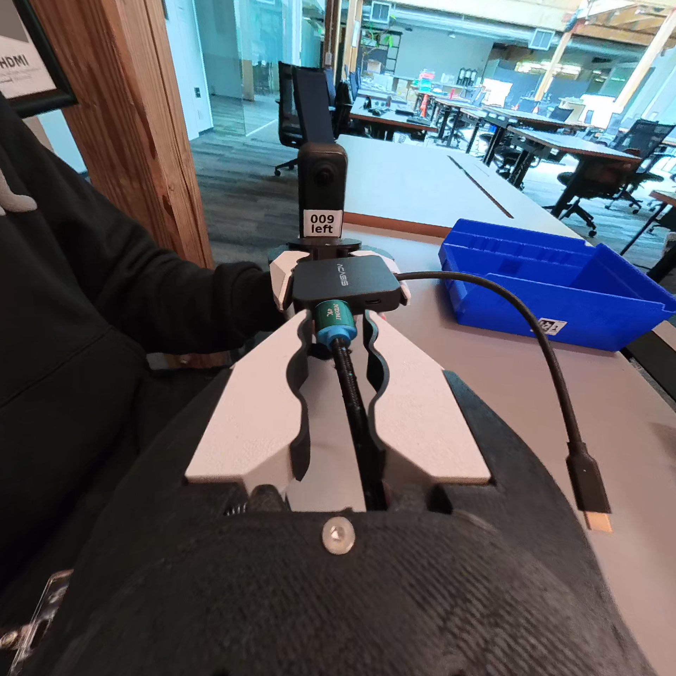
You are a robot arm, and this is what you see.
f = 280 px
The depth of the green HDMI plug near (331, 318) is 14.2cm.
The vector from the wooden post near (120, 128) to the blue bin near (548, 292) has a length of 84.7cm.
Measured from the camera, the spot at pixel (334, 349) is 13.1cm away.
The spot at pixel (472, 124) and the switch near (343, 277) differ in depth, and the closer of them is the switch near (343, 277).
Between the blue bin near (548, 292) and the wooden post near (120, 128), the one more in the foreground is the blue bin.
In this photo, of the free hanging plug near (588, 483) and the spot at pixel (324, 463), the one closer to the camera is the free hanging plug near (588, 483).
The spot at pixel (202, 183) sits 288.0cm from the camera.
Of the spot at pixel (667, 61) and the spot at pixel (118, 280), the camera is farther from the spot at pixel (667, 61).
